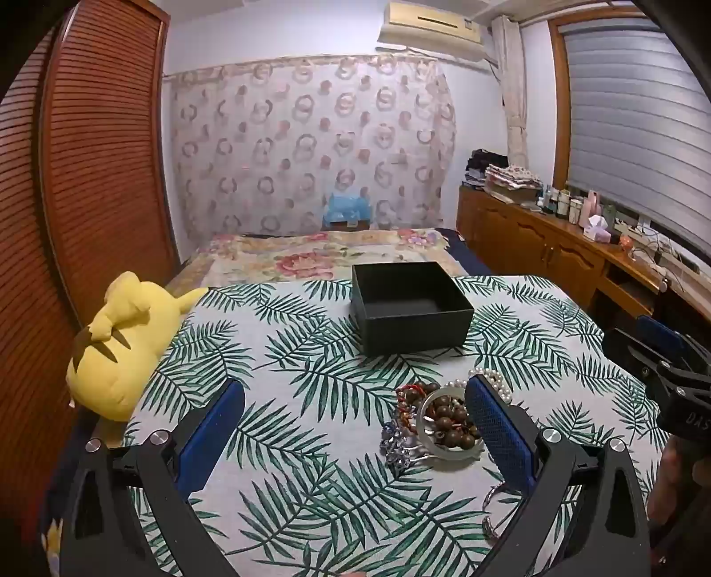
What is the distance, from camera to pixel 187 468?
0.06m

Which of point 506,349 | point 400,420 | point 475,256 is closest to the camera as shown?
point 400,420

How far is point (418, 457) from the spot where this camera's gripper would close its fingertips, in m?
0.14

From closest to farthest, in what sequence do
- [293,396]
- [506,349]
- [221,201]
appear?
1. [293,396]
2. [506,349]
3. [221,201]

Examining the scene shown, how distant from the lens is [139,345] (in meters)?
0.48

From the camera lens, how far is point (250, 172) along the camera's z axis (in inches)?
72.60

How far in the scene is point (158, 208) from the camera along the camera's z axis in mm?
988

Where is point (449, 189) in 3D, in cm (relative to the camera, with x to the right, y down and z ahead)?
(82.7, -98.3, 214.2)

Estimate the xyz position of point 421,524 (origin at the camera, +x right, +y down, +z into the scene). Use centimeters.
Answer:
(5.0, 17.0, 15.3)

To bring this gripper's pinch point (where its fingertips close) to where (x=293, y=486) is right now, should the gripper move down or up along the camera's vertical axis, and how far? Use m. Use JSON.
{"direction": "down", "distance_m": 0.115}

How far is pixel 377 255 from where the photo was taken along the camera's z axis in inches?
50.77

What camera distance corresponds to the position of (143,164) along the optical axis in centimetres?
80.5

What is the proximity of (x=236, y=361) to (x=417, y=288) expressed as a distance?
0.899 feet

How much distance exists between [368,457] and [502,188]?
1.94 metres

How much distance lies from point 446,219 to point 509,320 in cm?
213.2

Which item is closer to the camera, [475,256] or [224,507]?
[224,507]

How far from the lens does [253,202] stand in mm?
1973

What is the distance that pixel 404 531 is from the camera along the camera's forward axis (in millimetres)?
149

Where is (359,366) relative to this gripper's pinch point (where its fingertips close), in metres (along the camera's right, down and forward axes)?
(0.005, 0.037, 0.168)

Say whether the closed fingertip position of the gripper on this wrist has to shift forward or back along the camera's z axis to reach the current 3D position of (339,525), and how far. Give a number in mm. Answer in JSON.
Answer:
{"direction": "forward", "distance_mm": 24}

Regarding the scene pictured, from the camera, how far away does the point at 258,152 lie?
69.84 inches

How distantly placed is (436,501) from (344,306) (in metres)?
0.29

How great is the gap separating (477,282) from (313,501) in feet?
1.40

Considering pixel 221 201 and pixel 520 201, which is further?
pixel 221 201

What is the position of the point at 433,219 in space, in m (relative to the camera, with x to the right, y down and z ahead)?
(0.671, -0.714, 2.201)

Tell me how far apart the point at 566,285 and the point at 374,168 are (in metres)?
1.62

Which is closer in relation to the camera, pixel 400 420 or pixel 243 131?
pixel 400 420
